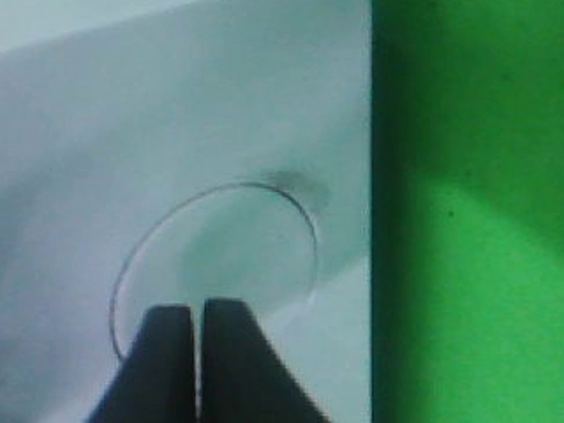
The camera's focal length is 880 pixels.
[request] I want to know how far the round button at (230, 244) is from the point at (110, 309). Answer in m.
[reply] 0.019 m.
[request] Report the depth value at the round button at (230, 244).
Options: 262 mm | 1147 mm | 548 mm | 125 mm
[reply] 125 mm
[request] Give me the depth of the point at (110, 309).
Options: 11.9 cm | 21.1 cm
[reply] 11.9 cm
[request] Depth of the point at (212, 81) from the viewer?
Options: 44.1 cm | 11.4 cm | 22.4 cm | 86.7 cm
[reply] 11.4 cm
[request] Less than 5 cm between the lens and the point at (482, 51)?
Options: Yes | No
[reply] No
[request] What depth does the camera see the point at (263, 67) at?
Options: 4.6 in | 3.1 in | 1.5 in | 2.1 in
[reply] 4.6 in
